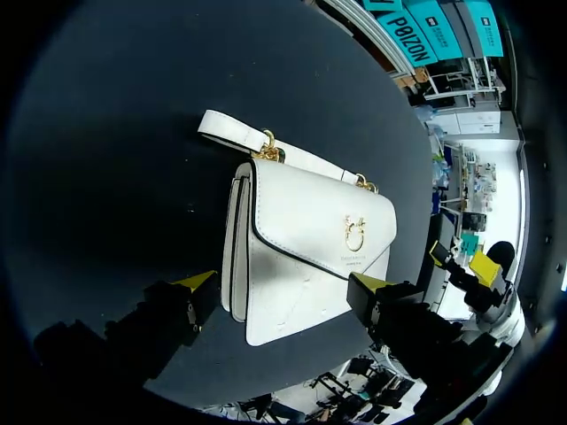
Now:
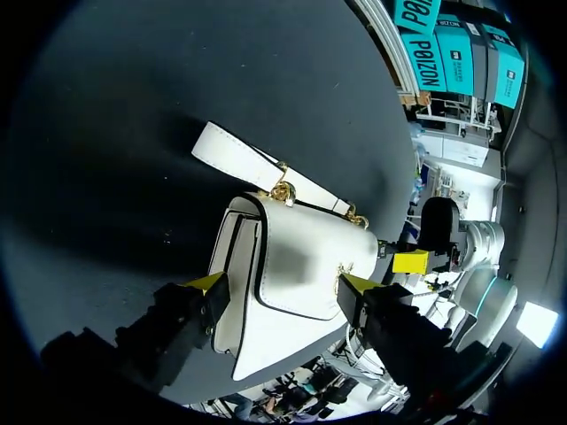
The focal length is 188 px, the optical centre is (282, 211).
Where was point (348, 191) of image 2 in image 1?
[356, 165]
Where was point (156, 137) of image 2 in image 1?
[174, 134]
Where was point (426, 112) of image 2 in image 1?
[433, 92]
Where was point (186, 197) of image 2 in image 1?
[203, 175]
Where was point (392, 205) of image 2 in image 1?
[412, 181]
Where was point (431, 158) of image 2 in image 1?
[450, 137]
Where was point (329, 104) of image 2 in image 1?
[313, 91]
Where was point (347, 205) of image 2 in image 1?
[356, 176]
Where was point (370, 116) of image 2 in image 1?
[361, 96]
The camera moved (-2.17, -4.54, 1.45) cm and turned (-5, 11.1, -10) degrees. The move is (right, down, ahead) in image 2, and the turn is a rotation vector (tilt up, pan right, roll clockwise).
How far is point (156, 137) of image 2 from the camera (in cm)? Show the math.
Same point in image 1: (174, 134)
Lens distortion: too large to triangulate
Estimated depth ≈ 8.6 cm
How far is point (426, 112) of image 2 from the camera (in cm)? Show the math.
Same point in image 1: (433, 92)
Lens distortion: too large to triangulate
Estimated depth ≈ 235.4 cm
